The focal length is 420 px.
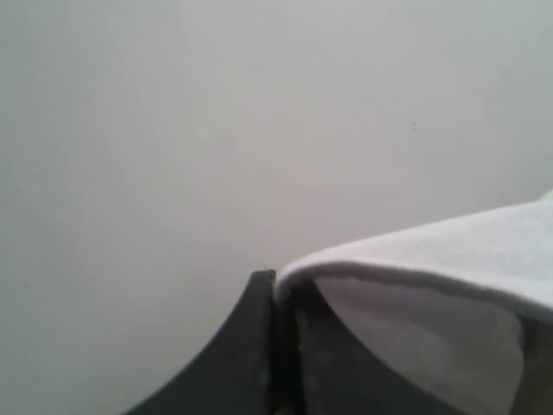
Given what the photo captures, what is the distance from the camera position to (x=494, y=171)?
0.505 metres

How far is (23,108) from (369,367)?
66.5 centimetres

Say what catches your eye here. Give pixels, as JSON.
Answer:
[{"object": "shirt", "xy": [450, 251]}]

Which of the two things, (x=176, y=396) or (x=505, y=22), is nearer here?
(x=176, y=396)

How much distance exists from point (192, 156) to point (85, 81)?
0.196 meters

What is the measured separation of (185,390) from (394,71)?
53.4 centimetres

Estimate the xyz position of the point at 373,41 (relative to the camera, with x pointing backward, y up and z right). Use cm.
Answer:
(-55.2, 18.9, 12.8)

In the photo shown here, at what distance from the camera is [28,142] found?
0.594 metres

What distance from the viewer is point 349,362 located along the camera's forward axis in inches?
2.85

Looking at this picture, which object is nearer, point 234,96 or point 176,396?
point 176,396

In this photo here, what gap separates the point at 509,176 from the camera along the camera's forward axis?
501 mm

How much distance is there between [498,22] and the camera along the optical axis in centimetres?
53.2

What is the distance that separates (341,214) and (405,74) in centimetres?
19.5

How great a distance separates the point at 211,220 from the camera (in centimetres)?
53.8

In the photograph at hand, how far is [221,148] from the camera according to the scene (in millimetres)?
553

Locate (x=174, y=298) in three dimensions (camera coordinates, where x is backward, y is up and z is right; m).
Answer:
(-0.526, -0.136, -0.123)

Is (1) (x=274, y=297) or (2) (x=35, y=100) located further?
(2) (x=35, y=100)

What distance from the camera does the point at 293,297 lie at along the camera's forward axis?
3.90 inches
